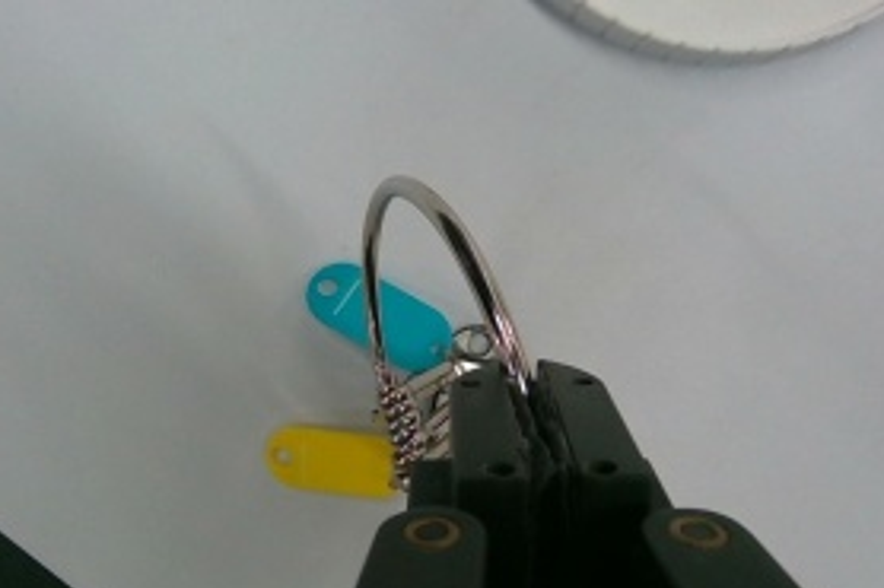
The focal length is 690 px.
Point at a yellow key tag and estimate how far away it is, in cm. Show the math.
Position in the image: (325, 459)
Edge pixels: (330, 490), (335, 430)
Size in pixels = √((335 - 330)² + (490 - 430)²) = 60 px
Real size ≈ 2.0 cm
Distance from the camera = focal length · real size / size in pixels = 690 · 2.0 / 60 = 23.0 cm
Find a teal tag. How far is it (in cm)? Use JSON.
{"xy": [414, 325], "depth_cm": 20.2}
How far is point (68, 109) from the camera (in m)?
0.204
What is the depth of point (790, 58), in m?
0.206
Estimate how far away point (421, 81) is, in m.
0.205
